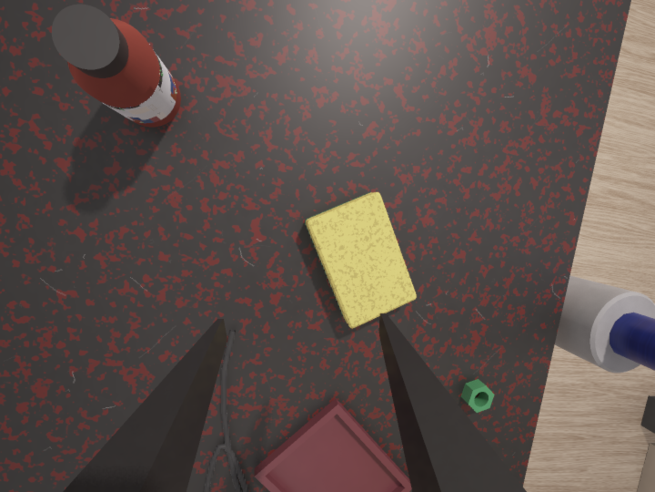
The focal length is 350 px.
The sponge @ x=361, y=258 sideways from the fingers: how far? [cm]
Right: 4.5 cm
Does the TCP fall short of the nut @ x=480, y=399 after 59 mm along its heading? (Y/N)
Y
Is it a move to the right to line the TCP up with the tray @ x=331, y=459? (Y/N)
Y
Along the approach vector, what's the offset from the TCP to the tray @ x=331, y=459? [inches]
2.9 in
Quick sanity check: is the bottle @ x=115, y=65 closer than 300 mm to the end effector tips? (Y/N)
Y
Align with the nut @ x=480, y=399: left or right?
Right
